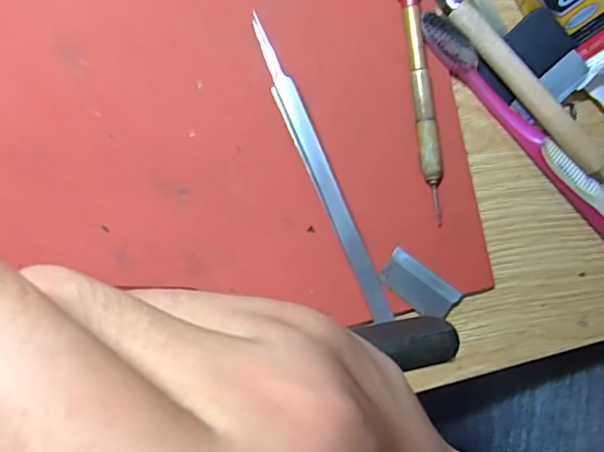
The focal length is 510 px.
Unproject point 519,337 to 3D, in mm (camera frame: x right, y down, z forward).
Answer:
(109, 56, 246)

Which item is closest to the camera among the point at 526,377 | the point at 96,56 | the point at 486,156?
the point at 96,56

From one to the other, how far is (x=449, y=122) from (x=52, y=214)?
0.597 ft

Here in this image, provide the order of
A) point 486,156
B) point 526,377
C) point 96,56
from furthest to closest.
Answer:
point 526,377 → point 486,156 → point 96,56

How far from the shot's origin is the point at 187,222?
230 millimetres

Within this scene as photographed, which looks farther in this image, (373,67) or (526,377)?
(526,377)

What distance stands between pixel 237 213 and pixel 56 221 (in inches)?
2.95

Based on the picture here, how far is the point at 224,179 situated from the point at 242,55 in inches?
2.19

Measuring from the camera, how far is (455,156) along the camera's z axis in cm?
24.1

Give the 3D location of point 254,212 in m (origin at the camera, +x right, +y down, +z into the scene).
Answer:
(-0.021, -0.006, 0.232)

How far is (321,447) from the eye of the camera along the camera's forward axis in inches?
2.70

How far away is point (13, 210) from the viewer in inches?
8.65

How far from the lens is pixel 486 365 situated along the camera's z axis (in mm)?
247

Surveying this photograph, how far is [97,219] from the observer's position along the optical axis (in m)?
0.224

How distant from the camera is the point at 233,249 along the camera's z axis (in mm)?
231

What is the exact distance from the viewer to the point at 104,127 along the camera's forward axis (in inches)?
8.84

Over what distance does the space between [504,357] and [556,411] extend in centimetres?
11.3

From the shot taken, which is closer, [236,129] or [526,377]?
[236,129]

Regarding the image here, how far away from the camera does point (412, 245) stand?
0.774 feet

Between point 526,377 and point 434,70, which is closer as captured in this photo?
point 434,70

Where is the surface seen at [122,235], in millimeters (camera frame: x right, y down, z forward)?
(-78, 4, 226)

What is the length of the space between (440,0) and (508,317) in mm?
155

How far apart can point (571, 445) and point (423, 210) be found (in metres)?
0.209
